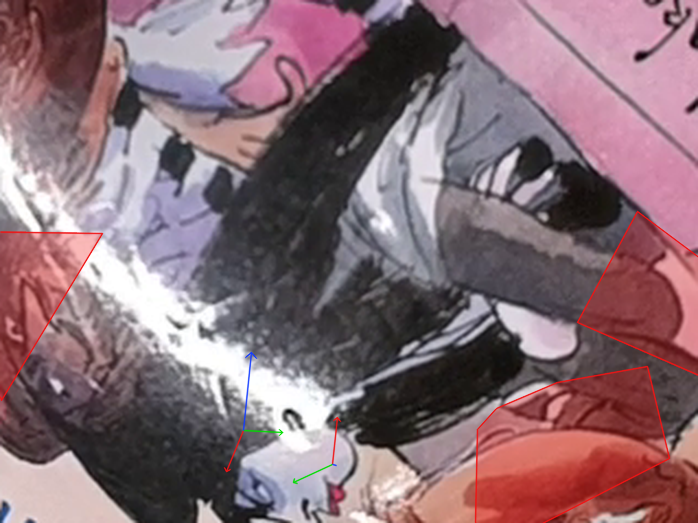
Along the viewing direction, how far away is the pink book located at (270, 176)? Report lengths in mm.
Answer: approximately 82 mm
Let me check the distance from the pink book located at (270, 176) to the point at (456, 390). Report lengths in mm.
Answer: approximately 32 mm
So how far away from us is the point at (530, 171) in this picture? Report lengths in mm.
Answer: approximately 74 mm
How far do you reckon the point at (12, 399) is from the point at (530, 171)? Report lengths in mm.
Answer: approximately 79 mm
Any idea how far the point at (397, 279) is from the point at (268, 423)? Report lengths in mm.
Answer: approximately 25 mm
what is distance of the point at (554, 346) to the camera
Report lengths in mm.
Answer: approximately 78 mm
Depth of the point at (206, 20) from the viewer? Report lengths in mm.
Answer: approximately 78 mm
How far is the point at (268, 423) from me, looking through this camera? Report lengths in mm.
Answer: approximately 91 mm
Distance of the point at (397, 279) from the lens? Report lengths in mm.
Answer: approximately 81 mm
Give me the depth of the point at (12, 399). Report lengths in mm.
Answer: approximately 101 mm
